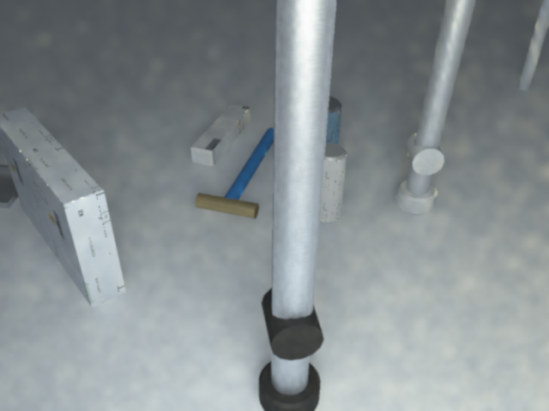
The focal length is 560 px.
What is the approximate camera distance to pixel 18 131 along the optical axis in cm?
84.1

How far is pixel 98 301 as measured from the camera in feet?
2.65

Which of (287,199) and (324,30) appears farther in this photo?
(287,199)

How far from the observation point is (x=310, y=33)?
1.297 feet

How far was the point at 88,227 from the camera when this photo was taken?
0.73 meters

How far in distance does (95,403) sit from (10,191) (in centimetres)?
51.8

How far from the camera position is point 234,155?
1143 mm

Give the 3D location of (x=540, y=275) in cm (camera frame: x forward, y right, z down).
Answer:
(86.6, 41.3, 10.8)

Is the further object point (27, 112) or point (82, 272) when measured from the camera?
point (27, 112)

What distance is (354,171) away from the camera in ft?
3.60

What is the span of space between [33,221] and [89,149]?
264 millimetres

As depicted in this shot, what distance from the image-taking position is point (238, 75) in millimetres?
1459

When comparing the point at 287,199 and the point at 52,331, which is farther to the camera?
the point at 52,331

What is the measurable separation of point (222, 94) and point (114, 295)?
690 mm

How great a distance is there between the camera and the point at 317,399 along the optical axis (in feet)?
2.19

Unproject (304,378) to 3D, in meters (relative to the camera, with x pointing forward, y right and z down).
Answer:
(0.647, 0.035, 0.201)

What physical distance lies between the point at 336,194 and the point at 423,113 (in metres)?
0.19
